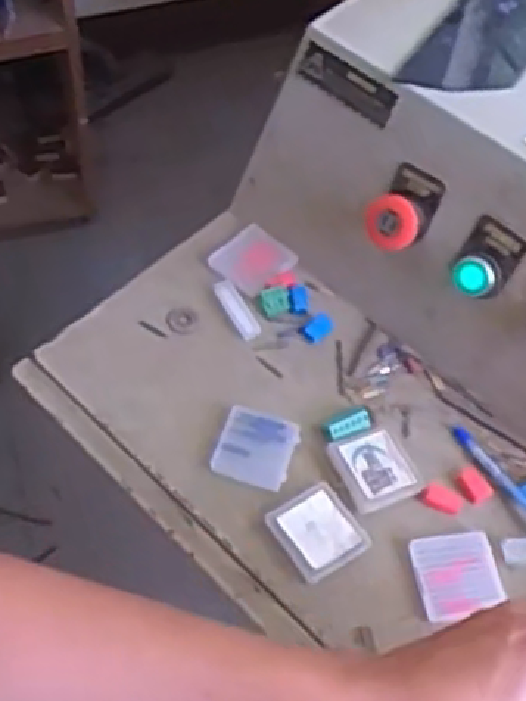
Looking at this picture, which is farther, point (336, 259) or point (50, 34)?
point (50, 34)

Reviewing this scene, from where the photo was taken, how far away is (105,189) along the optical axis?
221.2 centimetres

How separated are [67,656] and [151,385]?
29.6cm

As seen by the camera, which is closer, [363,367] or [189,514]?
[189,514]

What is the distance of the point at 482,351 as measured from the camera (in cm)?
71.5

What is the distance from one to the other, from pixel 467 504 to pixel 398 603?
0.275 ft

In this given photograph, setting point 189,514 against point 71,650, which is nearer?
point 71,650

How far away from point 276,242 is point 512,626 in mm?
404

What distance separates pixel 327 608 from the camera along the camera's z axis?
646 millimetres

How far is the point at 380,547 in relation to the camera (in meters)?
0.664

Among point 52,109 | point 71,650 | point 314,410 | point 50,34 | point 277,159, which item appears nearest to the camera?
point 71,650

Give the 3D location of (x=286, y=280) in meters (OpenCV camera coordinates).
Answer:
(0.018, -0.056, 0.773)

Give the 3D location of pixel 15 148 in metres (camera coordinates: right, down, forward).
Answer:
(-0.524, -0.429, 2.002)

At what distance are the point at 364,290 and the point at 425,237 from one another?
65mm

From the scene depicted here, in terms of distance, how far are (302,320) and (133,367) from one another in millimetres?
137

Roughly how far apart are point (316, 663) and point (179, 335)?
1.135ft

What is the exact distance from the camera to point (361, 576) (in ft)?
2.146

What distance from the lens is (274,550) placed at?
662mm

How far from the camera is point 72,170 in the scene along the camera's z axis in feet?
6.480

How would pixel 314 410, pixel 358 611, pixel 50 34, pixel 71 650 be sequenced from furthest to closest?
1. pixel 50 34
2. pixel 314 410
3. pixel 358 611
4. pixel 71 650

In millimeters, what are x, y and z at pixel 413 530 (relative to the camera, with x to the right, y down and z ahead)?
(101, 123, 675)

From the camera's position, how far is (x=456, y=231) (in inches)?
27.94

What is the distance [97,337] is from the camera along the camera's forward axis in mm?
749
